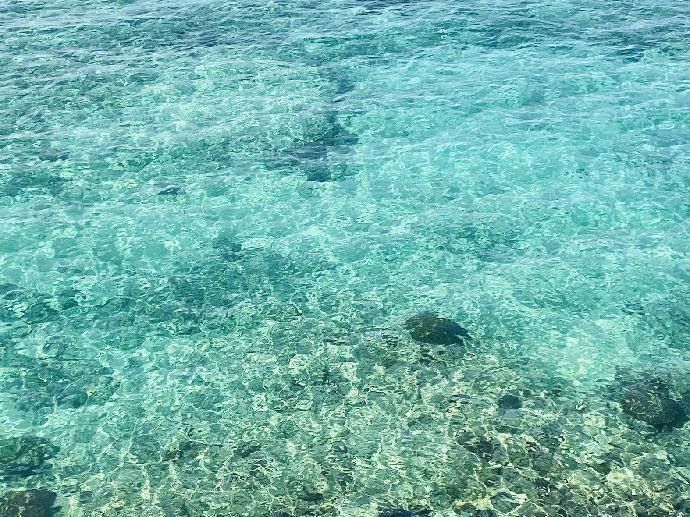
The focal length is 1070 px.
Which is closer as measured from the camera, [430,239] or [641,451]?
[641,451]

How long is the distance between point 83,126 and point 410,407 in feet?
31.8

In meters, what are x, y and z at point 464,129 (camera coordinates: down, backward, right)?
(-2.30, -20.11, 2.16)

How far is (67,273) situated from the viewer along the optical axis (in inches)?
642

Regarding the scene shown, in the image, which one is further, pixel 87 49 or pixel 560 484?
pixel 87 49

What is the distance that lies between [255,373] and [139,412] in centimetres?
163

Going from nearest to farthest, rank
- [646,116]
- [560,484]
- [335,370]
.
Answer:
[560,484] < [335,370] < [646,116]

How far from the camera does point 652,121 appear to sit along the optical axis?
20.2 metres

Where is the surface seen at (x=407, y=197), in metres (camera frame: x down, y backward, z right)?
(-0.97, -18.14, 1.03)

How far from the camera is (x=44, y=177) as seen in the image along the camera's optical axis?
1854cm

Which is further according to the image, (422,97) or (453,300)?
(422,97)

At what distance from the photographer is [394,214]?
17689 mm

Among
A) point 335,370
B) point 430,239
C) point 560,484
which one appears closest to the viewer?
point 560,484

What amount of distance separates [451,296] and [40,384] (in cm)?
589

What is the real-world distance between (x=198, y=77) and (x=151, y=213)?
16.0ft

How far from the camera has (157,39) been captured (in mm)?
23243

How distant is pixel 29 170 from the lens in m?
18.7

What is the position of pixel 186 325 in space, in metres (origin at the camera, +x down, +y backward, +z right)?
(0.97, -15.24, -2.26)

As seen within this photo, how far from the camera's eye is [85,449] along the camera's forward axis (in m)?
12.8

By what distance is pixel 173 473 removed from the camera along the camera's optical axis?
12350 mm

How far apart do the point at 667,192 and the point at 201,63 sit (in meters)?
9.57

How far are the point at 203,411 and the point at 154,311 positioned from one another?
2.58 metres

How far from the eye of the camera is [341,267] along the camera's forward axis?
53.6 ft
